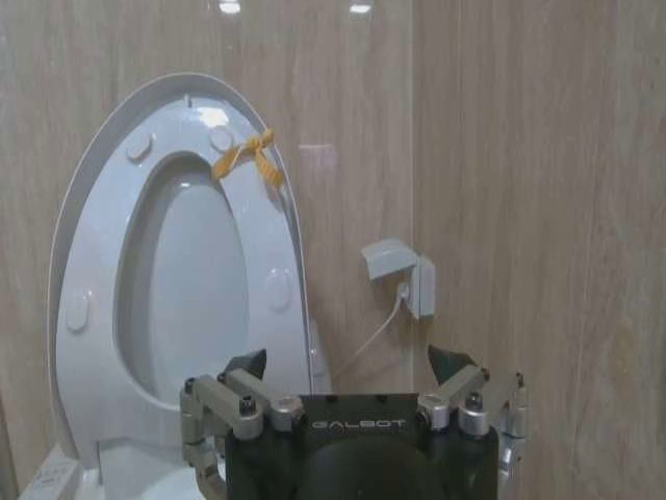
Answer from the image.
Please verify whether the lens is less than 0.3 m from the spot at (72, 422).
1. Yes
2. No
2
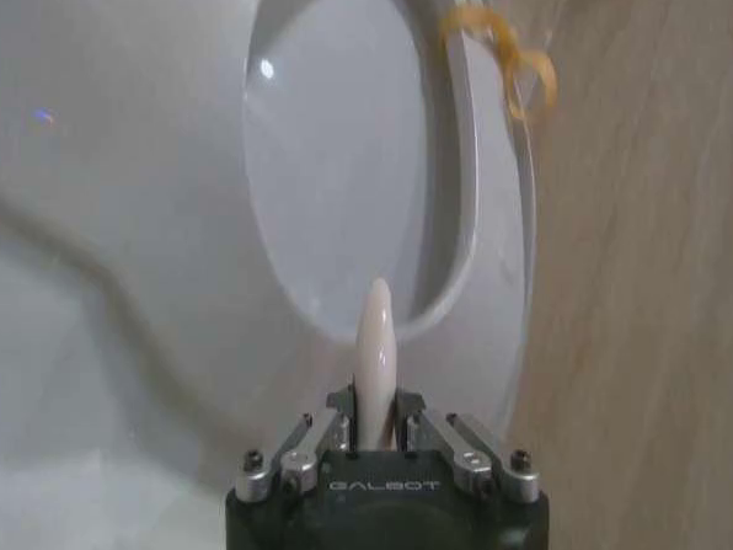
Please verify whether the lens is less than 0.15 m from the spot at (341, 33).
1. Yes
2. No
2
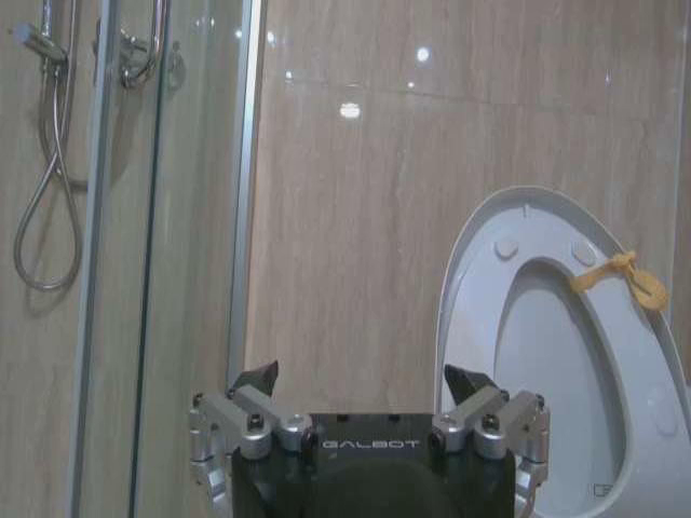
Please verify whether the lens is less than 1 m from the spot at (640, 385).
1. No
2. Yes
2
